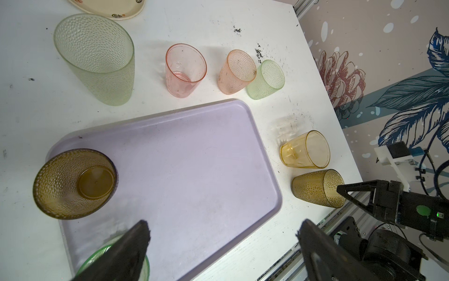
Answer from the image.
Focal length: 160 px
1. right shift needed to reach the cream plate at pixel x=113, y=9?
no
2. up or down, tool frame, gripper line to the cream plate at pixel x=113, y=9, how far
Roughly is fine.
up: 162 mm
3. Under 400 mm from my fingertips to the pale lavender tray at pixel x=198, y=183?
yes
4. The cream plate at pixel x=113, y=9: how far in front of the fingers, along the direction the hand points? Roughly is fine.
339 mm
